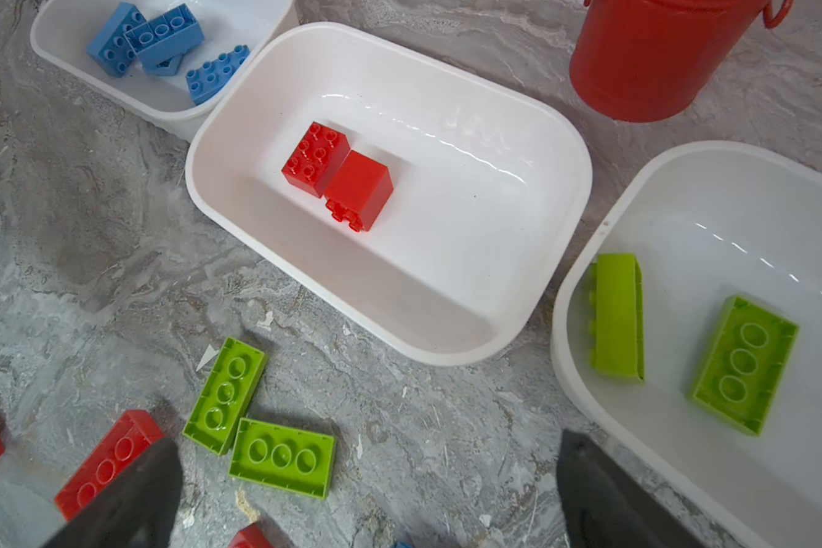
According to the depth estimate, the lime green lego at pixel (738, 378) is 230 millimeters from the camera.
